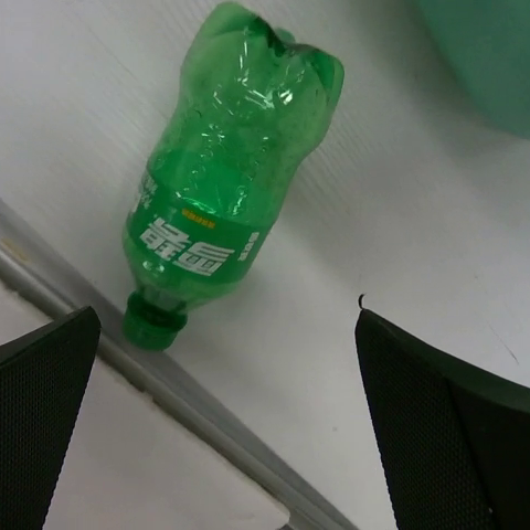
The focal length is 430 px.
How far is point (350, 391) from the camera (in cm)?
26.8
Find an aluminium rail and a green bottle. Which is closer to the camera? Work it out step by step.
Aluminium rail: pixel (24, 266), depth ≈ 23.5 cm
Green bottle: pixel (223, 211), depth ≈ 16.7 cm
Comparison: 16.7 < 23.5
Closer to the camera: green bottle
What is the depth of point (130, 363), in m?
0.256
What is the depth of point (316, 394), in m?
0.268
